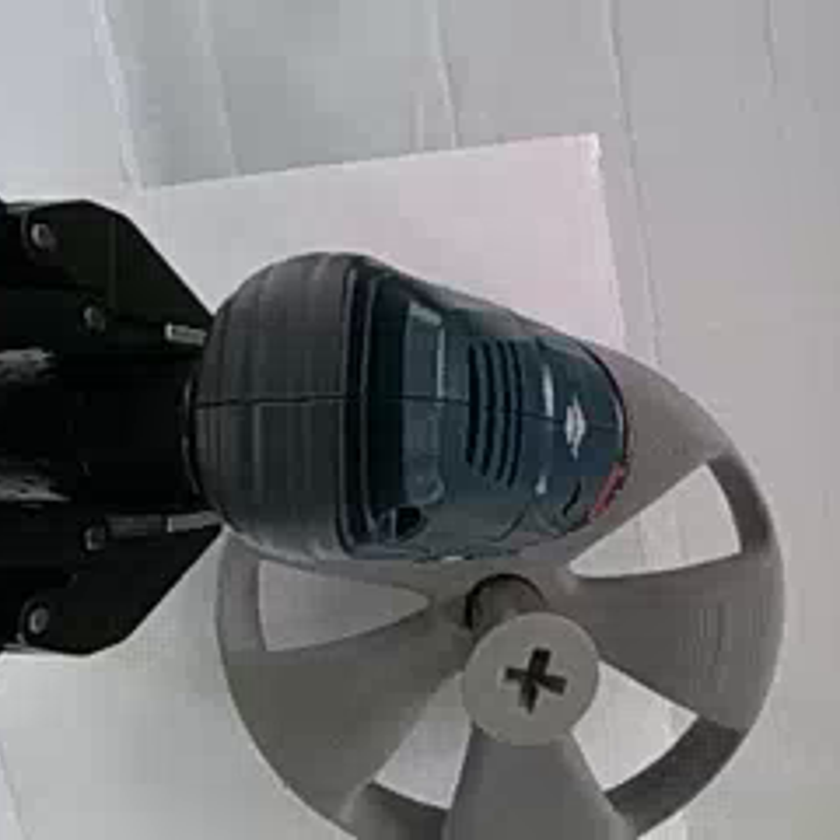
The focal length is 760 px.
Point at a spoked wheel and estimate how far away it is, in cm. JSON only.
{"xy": [523, 624], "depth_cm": 31.3}
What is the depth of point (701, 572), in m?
0.383
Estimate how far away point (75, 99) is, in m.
0.765
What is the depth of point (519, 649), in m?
0.313
